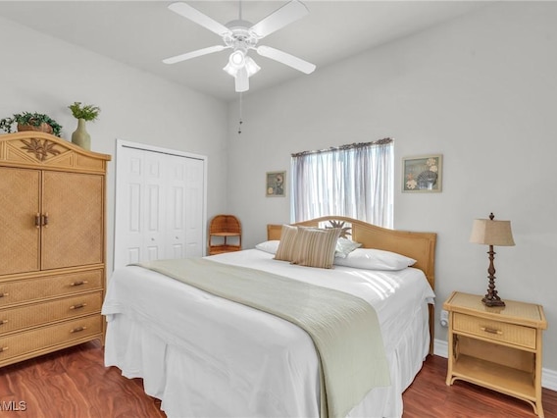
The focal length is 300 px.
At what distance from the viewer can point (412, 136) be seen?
110 inches

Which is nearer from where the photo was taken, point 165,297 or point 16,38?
point 165,297

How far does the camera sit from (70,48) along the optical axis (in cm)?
295

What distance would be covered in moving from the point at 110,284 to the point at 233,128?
2910 millimetres

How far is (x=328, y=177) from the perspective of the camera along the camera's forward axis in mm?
3422

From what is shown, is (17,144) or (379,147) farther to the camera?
(379,147)

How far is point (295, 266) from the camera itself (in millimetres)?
2654

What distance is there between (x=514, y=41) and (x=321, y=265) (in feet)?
7.58

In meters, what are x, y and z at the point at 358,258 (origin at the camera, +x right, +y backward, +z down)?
(0.70, -2.60, 0.43)

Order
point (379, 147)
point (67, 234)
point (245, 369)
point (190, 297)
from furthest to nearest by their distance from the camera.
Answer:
point (379, 147)
point (67, 234)
point (190, 297)
point (245, 369)

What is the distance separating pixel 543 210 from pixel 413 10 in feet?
6.11

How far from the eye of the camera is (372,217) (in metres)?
3.08

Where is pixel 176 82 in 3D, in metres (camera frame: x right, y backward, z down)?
(-1.36, -3.88, -1.66)

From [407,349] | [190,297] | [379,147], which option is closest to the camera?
[190,297]

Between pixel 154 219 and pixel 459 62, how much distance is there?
141 inches

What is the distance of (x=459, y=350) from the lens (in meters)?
2.44

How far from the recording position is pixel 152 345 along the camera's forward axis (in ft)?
6.40

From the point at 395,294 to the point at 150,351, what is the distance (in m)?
1.69

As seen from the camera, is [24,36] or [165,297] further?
[24,36]

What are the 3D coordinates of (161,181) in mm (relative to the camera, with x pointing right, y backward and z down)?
(-1499, -3750, -357)

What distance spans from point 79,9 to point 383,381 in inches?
138

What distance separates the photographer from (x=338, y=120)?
3.31 metres

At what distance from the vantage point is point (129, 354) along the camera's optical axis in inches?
84.0
